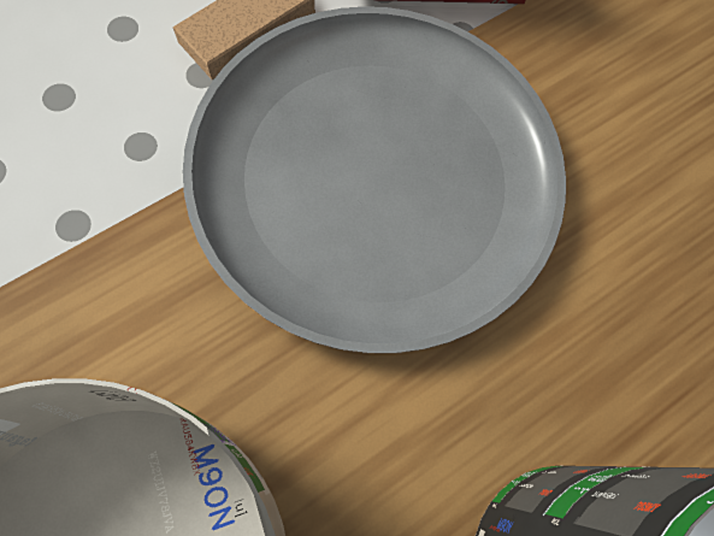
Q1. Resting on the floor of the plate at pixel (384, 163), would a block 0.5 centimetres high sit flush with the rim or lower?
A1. Yes.

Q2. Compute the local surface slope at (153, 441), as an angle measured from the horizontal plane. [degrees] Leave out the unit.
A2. 0

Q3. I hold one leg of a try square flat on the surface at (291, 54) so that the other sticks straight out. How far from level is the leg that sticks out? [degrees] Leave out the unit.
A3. 66

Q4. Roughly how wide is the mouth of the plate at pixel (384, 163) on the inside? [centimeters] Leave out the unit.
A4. 14.1

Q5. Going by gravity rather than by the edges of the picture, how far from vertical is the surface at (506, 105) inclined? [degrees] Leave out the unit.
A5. 67

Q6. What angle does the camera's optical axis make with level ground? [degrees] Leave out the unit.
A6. 71

